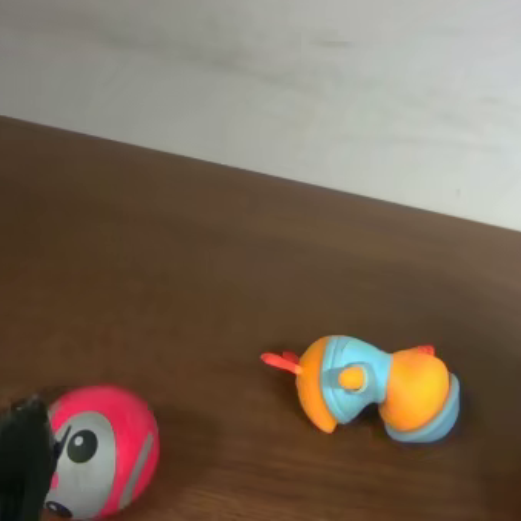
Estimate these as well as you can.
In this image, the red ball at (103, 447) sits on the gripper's left.
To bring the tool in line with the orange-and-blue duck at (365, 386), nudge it right.
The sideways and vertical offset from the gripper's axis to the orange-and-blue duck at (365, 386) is 3.9 cm right and 12.4 cm down.
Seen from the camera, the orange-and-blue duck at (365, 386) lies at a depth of 28.3 cm.
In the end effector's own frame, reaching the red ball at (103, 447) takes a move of 8.1 cm left, 9.7 cm down and 8.0 cm forward.
